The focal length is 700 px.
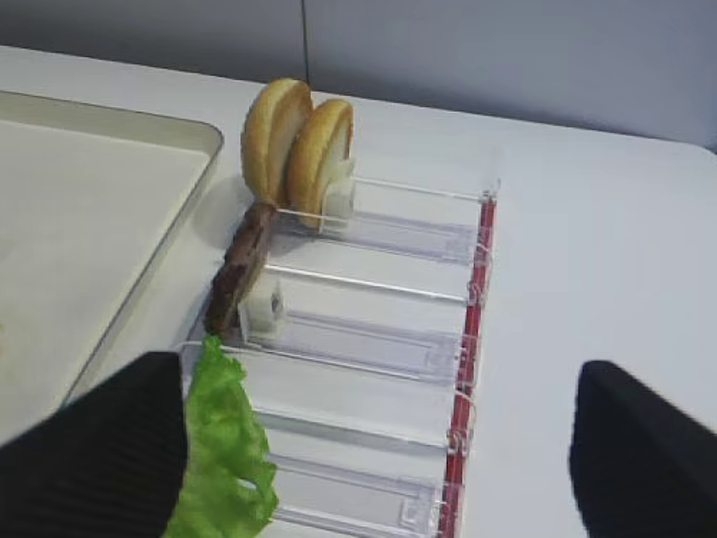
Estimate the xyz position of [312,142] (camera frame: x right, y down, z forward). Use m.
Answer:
(-0.031, -0.086, 0.472)

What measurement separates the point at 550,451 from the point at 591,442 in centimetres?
32.8

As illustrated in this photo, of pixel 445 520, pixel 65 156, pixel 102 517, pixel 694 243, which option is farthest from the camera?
pixel 65 156

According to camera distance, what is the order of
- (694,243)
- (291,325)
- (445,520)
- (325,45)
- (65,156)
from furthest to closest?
(325,45) → (65,156) → (694,243) → (291,325) → (445,520)

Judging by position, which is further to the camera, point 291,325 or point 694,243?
point 694,243

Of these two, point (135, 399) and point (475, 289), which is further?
point (475, 289)

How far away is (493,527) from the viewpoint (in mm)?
387

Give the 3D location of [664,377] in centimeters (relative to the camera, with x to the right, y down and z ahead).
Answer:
(20.1, 7.1, 45.6)

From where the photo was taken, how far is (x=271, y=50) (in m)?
0.682

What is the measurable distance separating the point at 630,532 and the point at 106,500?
0.070 m

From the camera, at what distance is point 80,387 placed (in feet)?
1.434

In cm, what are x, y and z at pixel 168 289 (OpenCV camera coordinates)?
(-13.4, 1.4, 50.2)

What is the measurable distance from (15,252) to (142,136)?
0.151 meters

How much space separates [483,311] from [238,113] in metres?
0.309

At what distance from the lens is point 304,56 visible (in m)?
0.678

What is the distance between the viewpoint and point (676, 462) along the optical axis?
8.4cm

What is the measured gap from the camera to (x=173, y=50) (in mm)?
713

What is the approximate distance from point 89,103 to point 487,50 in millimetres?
352

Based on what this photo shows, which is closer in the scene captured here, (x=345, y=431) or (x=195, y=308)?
(x=345, y=431)

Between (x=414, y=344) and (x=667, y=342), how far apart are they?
0.174 meters

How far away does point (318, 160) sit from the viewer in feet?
1.552

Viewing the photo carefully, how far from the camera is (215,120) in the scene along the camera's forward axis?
643mm

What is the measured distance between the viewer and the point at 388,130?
637 mm
